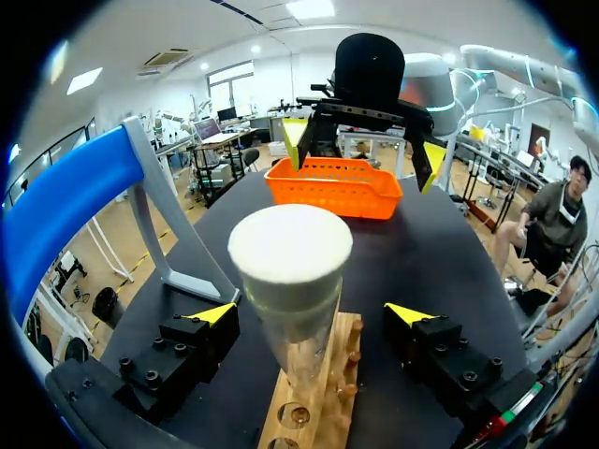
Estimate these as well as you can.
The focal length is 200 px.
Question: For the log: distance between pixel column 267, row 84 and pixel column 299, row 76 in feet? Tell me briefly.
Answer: 3.0 ft or so.

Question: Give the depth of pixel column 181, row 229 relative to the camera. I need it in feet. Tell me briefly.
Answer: Pixel column 181, row 229 sits about 0.6 ft away.

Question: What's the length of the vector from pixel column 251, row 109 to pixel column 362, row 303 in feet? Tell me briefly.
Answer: About 19.0 ft.

